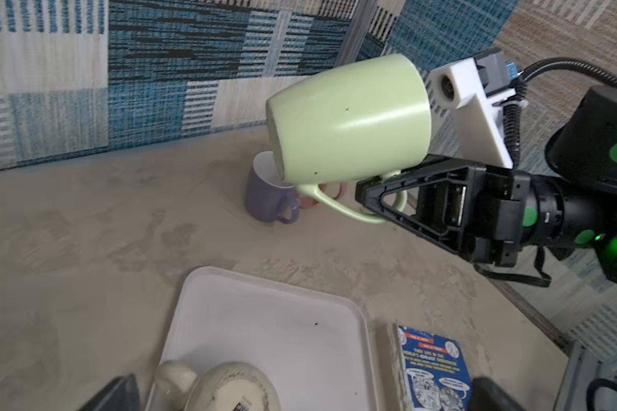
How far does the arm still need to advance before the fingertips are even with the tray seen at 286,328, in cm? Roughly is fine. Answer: approx. 27 cm
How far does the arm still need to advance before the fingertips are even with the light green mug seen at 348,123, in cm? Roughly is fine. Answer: approx. 15 cm
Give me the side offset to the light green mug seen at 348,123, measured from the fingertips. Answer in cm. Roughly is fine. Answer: 3 cm right
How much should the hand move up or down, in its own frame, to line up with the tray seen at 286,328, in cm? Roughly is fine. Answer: 32 cm down
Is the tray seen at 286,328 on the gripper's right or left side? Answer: left
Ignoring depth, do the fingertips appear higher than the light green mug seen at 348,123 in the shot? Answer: no
